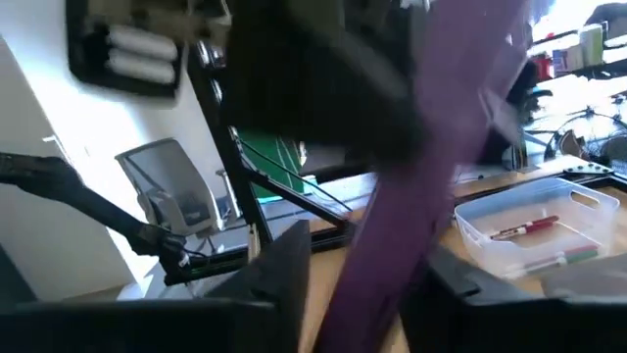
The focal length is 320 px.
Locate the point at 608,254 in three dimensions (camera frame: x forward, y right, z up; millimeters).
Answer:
(468, 430, -116)

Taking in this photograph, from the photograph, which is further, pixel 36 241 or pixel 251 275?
pixel 36 241

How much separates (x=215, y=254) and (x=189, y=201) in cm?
152.5

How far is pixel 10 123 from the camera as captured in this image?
7.909 feet

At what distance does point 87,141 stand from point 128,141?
43.6 centimetres

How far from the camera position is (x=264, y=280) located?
6.4 cm

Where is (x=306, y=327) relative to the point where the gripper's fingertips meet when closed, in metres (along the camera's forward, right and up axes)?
(0.407, -0.033, -0.228)

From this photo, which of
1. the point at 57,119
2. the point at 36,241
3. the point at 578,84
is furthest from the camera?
the point at 578,84

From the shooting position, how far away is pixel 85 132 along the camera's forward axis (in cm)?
269.6

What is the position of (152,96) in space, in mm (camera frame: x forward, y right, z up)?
(122, -65, 31)

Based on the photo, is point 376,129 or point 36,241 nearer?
point 376,129

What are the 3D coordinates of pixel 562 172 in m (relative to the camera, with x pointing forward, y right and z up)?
(0.703, 0.542, 0.010)

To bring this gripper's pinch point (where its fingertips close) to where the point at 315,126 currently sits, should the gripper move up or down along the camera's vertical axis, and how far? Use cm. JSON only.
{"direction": "up", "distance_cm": 3.2}

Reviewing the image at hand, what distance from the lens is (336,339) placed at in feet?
0.26

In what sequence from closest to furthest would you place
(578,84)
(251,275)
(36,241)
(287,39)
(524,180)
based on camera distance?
(251,275) → (287,39) → (524,180) → (36,241) → (578,84)

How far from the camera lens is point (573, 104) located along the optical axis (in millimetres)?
2998

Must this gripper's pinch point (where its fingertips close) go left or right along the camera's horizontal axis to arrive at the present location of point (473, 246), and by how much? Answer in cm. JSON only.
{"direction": "right", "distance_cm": 24.5}

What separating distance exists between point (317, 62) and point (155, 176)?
234.7cm

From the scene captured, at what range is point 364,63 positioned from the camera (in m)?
0.07

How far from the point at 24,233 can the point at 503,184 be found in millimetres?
3657

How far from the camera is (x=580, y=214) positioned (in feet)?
1.72

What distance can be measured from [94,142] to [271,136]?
3312mm

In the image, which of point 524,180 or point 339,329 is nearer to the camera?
point 339,329

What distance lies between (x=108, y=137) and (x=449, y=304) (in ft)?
11.44

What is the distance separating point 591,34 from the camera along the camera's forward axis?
1.87 metres

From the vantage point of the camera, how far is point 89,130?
274.2 cm

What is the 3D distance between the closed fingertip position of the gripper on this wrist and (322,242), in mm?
636
